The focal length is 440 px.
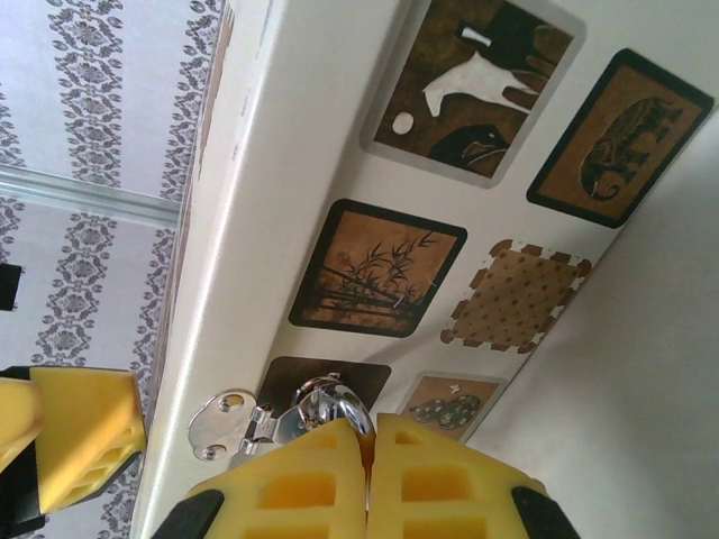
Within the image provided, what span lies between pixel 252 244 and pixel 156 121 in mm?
636

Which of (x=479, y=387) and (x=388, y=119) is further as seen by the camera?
(x=479, y=387)

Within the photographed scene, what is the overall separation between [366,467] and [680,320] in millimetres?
66

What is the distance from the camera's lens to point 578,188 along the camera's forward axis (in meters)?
0.09

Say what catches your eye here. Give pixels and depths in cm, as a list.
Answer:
- silvery shackle (331, 402): 9.0 cm
- metal hasp (225, 427): 9.1 cm

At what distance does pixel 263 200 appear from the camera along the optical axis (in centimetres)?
6.5

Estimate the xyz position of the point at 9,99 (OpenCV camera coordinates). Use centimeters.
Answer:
(-45.8, -22.9, 57.2)

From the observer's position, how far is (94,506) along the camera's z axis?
624 millimetres

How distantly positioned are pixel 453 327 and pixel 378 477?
0.04m

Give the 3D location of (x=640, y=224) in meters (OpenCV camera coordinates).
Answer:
(0.060, -0.011, 0.094)

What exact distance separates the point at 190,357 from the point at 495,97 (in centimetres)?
6.8

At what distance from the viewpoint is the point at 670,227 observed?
0.09 metres

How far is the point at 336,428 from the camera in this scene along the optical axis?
0.08m

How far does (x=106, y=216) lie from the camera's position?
2.508 ft

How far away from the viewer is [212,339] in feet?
0.25

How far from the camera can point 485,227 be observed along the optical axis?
85 millimetres

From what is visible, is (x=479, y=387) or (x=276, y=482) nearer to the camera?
(x=276, y=482)

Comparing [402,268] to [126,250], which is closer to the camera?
[402,268]
